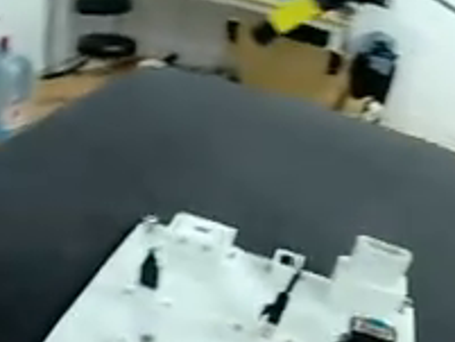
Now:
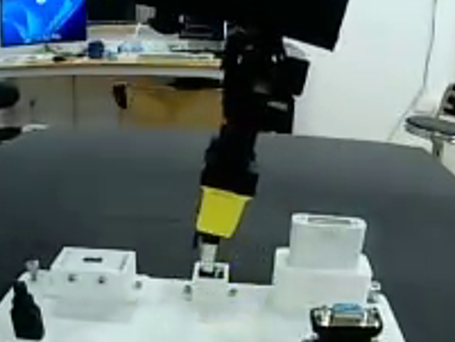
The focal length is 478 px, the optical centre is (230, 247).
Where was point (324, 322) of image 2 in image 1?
[357, 328]
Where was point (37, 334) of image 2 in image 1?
[152, 283]
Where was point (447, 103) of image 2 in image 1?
out of view
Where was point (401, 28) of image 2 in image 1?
out of view
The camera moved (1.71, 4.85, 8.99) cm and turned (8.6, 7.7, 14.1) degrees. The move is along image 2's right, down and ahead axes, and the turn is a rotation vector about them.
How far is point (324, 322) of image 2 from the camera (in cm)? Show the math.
Match in image 1: (357, 328)
Lens distortion: too large to triangulate
Estimated depth: about 21.9 cm
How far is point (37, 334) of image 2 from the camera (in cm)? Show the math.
Match in image 1: (152, 283)
Lens distortion: too large to triangulate
Estimated depth: about 23.2 cm
